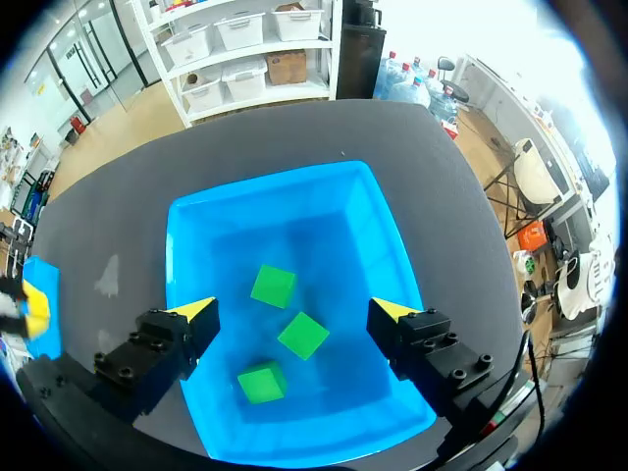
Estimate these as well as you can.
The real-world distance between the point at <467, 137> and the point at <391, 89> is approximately 649 mm.
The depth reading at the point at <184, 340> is 69 mm.
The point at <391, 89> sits 1079 mm from the camera.
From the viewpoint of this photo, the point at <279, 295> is 155 mm away.
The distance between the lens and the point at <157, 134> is 1389 mm.
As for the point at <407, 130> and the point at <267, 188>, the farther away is the point at <407, 130>.
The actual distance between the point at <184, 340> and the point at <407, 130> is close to 369 mm.
